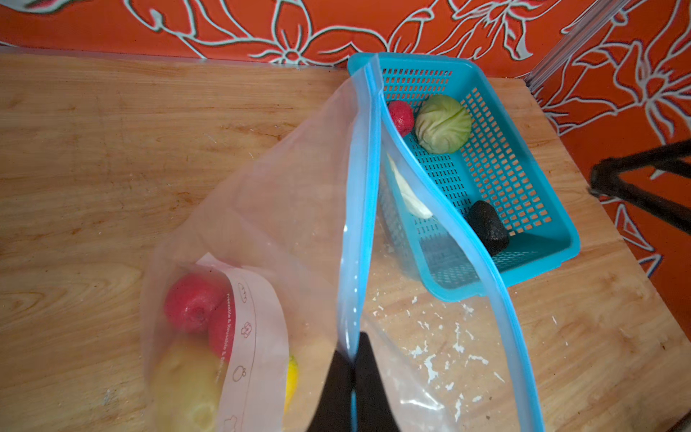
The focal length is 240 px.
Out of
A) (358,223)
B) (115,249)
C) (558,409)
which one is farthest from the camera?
(558,409)

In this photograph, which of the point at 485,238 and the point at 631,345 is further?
the point at 631,345

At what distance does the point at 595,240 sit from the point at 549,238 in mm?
255

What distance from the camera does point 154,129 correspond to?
0.36m

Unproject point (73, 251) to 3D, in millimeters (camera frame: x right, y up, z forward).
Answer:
(-318, -48, 276)

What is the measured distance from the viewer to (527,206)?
386mm

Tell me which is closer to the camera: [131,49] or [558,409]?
[558,409]

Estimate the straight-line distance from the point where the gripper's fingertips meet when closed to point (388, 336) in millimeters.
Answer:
264

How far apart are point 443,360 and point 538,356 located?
16.5 cm

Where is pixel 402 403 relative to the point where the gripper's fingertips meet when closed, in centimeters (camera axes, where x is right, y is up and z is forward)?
(6.5, -17.8, 20.8)

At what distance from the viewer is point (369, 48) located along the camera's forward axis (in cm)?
51.7

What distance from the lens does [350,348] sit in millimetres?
81

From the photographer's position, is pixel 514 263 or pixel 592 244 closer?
pixel 514 263

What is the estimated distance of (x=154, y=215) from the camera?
0.31m

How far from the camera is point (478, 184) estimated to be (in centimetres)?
45.5

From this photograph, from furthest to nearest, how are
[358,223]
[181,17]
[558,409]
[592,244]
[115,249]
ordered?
1. [592,244]
2. [181,17]
3. [558,409]
4. [115,249]
5. [358,223]

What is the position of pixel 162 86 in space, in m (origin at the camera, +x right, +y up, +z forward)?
(-0.302, 0.180, 0.386)

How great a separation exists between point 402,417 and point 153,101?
0.54 metres

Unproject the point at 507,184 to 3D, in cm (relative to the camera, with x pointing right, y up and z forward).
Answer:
(26.6, 3.6, 41.0)

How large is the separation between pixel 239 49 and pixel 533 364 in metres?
0.70

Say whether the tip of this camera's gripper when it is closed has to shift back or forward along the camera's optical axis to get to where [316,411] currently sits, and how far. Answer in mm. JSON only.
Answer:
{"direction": "back", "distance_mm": 32}

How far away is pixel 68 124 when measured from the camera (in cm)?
32.7

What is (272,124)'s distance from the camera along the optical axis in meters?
0.41

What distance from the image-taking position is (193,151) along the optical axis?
1.177 ft

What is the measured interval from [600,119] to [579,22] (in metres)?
0.23

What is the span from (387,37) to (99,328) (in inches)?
24.47

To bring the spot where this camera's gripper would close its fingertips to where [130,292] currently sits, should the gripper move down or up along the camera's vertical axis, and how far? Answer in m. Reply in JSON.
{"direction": "down", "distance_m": 0.040}
